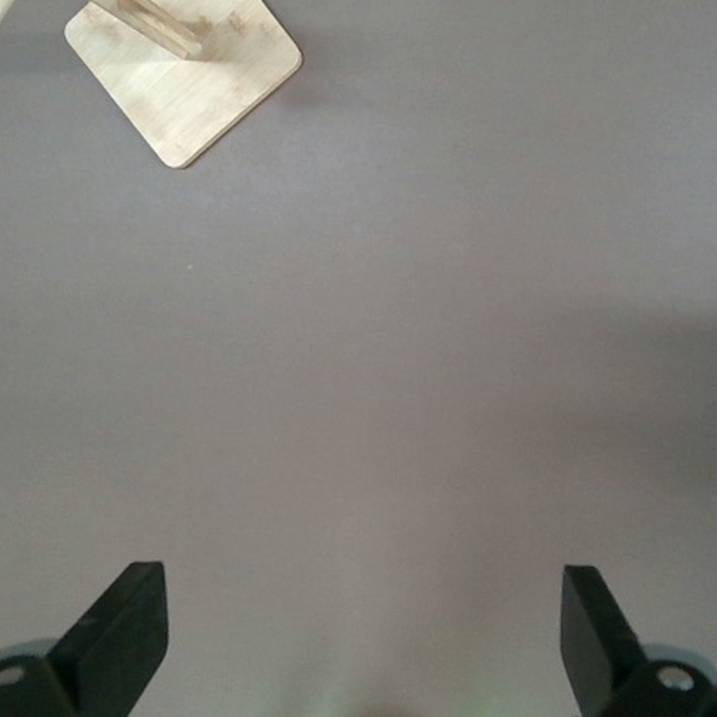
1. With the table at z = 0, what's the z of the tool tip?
I'd estimate 47.7 centimetres.
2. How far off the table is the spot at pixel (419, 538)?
It's 0.0 centimetres up.
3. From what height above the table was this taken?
It's 62.8 centimetres up.
